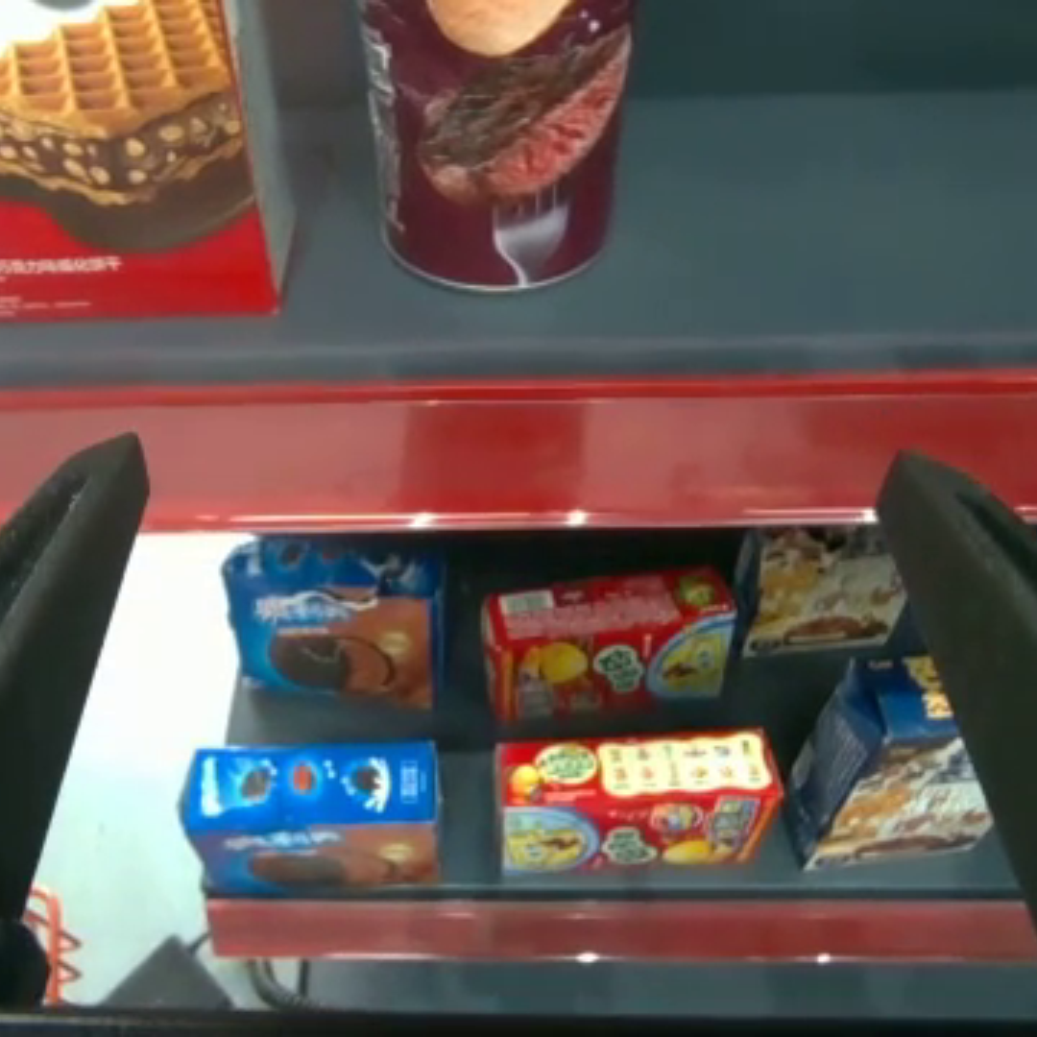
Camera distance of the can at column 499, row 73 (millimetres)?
211 mm or so.
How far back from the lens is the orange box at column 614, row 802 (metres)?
0.481 m from the camera.
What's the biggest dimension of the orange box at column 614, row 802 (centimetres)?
Somewhere around 14.2 cm.
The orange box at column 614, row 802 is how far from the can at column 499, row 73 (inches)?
14.5 in or so.
